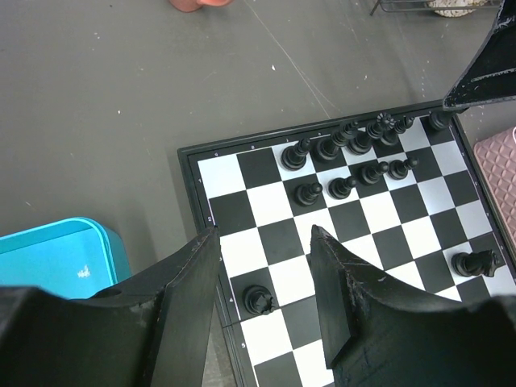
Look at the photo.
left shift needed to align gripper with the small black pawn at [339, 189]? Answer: Nope
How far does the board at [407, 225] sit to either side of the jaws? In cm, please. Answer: Right 14.4 centimeters
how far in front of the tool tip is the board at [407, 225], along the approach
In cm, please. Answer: Approximately 9.8 centimeters
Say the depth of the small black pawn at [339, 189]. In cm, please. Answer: Approximately 29.5 centimeters
